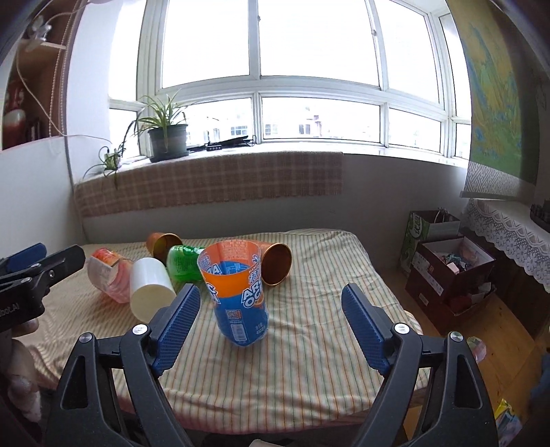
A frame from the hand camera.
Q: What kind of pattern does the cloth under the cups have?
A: The cloth under the cups has a striped pattern.
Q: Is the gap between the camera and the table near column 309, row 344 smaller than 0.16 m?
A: no
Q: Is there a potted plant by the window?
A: Yes, there is.
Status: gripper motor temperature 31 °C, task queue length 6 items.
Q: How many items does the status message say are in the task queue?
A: The status message says there are 6 items in the task queue.
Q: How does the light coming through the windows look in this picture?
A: The daylight is so bright that the view outside is mostly washed out to white.
